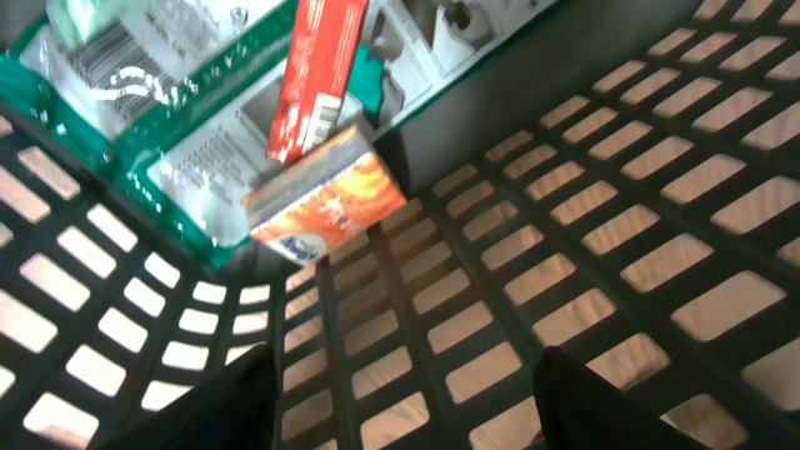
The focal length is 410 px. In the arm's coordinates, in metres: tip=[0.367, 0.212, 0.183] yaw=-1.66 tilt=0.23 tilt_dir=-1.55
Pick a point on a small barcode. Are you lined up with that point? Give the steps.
Small barcode: at (113, 54)
Spot straight below the gripper: (345, 191)
Offset right in the image ≈ -0.101 m
Offset up in the image ≈ 0.063 m
Image right, in the arm's axes = (cos(yaw), sin(yaw)) = (cos(-1.66), sin(-1.66)) = (-0.089, -0.996)
Image up, in the arm's axes = (-sin(yaw), cos(yaw)) = (0.996, -0.089)
Move = offset right · image right + offset up · image up = -0.101 · (-0.089, -0.996) + 0.063 · (0.996, -0.089) = (0.072, 0.095) m
Target = tip + move = (0.367, 0.212) + (0.072, 0.095) = (0.439, 0.307) m
Length of the move = √(0.072² + 0.095²) = 0.119 m
Lined up (within 0.02 m)? 0.119 ≥ 0.02, so no
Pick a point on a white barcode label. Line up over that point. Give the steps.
White barcode label: at (329, 104)
Spot straight below the gripper: (345, 191)
Offset right in the image ≈ -0.005 m
Offset up in the image ≈ 0.040 m
Image right, in the arm's axes = (cos(yaw), sin(yaw)) = (cos(-1.66), sin(-1.66)) = (-0.089, -0.996)
Image up, in the arm's axes = (-sin(yaw), cos(yaw)) = (0.996, -0.089)
Move = offset right · image right + offset up · image up = -0.005 · (-0.089, -0.996) + 0.040 · (0.996, -0.089) = (0.040, 0.001) m
Target = tip + move = (0.367, 0.212) + (0.040, 0.001) = (0.407, 0.213) m
Length of the move = √(0.040² + 0.001²) = 0.040 m
Lined up before the move (within 0.02 m)? 0.040 ≥ 0.02, so no
